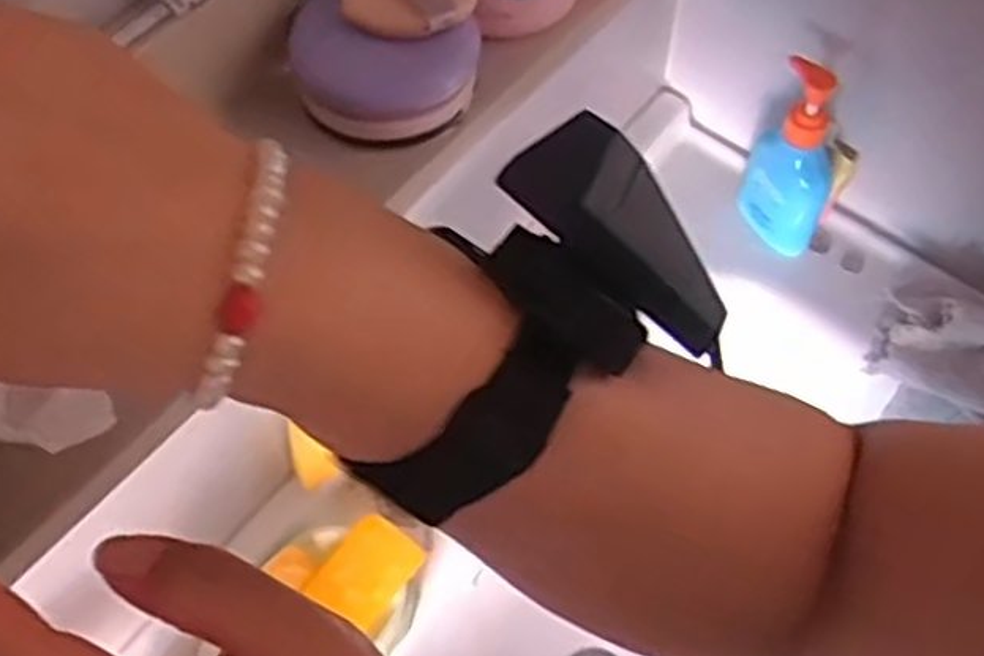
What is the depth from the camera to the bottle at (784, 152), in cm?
78.5
